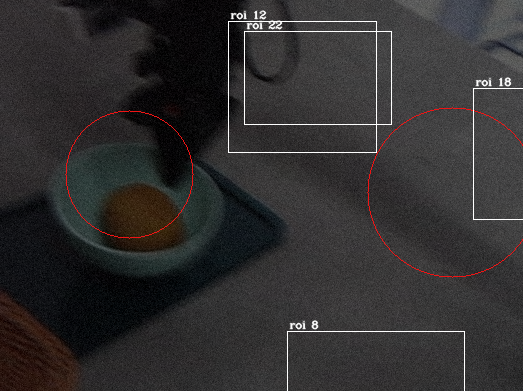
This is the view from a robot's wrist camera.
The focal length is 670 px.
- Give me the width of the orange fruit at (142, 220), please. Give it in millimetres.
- Best guess: 60 millimeters.
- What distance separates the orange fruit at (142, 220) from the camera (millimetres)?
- It's about 525 millimeters away.
